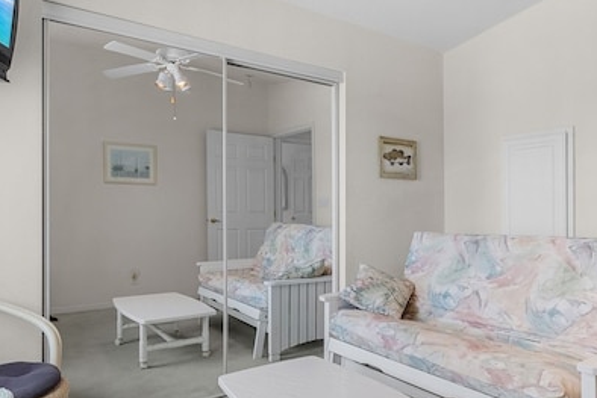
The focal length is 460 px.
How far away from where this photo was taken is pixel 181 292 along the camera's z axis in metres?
2.93

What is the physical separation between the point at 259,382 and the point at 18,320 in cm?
128

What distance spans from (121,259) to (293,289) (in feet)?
3.88

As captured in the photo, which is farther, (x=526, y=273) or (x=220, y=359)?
(x=220, y=359)

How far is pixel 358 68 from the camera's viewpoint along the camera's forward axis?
3645mm

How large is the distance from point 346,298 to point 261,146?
121 cm

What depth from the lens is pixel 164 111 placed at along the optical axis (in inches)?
114

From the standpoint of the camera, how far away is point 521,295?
2487mm

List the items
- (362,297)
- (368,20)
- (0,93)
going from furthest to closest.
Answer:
(368,20)
(362,297)
(0,93)

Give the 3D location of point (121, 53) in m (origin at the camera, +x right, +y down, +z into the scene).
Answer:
(-1.01, -0.83, 2.72)

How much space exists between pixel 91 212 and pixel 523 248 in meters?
2.49

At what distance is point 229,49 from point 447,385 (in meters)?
2.35

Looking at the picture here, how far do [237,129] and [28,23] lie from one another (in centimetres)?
128

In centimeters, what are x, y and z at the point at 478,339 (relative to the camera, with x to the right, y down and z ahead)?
(91, 72, 228)

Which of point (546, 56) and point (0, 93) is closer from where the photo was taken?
point (0, 93)

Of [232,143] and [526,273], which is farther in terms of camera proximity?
[232,143]

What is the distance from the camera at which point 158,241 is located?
9.48ft

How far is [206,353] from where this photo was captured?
300 cm

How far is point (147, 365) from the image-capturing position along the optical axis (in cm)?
279

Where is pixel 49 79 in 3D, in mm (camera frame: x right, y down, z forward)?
(-1301, -622, 2477)

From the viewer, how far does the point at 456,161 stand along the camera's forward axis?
3984 millimetres

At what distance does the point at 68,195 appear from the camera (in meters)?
2.57

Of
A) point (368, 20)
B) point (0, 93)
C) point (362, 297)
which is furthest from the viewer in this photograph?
point (368, 20)
